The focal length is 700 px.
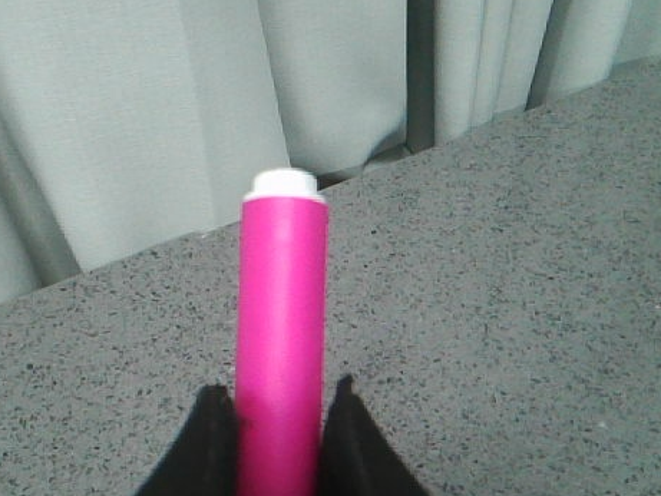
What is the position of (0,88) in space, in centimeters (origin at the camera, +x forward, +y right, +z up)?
(30.3, -14.5, 7.0)

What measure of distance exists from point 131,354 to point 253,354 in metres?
0.223

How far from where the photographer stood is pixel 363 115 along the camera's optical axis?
451 millimetres

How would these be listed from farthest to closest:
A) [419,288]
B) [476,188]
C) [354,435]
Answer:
[476,188] > [419,288] > [354,435]

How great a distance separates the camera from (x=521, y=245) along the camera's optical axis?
372mm

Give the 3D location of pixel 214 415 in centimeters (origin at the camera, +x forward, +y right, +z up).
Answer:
(10.0, -1.6, -2.4)

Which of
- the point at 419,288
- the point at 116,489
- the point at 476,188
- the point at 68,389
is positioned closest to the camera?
the point at 116,489

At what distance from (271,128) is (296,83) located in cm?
5.1

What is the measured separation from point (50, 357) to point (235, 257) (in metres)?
0.101

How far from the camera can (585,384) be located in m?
0.307

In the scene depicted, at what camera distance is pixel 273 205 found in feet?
0.353

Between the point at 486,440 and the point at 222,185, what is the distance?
7.01 inches

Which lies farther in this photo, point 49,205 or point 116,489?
point 49,205

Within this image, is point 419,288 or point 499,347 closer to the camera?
point 499,347

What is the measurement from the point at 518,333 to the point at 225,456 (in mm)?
258

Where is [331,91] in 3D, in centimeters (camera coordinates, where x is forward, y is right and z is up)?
(42.6, 0.1, 9.5)

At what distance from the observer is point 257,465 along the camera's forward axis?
0.102 metres

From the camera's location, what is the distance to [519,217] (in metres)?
0.390

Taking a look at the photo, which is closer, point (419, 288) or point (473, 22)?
point (419, 288)

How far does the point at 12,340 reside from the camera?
12.40 inches

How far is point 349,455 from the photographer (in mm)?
91

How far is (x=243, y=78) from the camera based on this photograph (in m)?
0.337

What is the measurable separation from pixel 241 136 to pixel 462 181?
0.135 m
